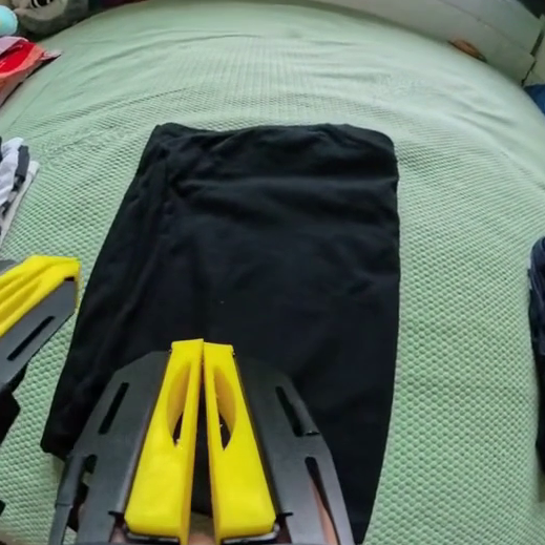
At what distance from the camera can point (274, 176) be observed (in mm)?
315

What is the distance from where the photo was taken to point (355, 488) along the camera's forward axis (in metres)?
0.182

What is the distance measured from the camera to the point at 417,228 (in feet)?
1.068

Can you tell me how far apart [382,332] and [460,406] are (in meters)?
0.111

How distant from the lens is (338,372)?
224 millimetres

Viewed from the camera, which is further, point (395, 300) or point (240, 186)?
point (240, 186)

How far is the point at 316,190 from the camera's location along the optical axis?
30.8 cm

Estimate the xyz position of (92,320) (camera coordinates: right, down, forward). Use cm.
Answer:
(-15.6, 3.5, 22.3)

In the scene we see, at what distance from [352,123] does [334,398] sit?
37.9 centimetres

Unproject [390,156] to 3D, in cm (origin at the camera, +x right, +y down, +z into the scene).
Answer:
(13.5, -13.5, 32.6)

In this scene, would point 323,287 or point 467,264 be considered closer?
point 323,287

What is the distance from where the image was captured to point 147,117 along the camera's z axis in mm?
387

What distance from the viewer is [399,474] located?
0.655 ft

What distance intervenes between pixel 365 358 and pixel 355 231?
123mm

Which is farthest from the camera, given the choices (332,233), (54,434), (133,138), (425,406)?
(133,138)

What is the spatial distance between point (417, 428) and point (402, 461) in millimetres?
32

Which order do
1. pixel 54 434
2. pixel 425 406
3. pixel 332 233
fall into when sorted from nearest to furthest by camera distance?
pixel 54 434 → pixel 425 406 → pixel 332 233

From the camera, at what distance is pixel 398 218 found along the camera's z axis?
0.303m

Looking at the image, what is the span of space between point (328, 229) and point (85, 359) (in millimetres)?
252

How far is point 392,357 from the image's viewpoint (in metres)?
0.233

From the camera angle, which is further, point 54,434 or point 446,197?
point 446,197

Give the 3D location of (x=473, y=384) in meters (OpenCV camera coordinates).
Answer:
(0.203, 0.093, 0.245)

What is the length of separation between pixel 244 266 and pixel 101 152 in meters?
0.266
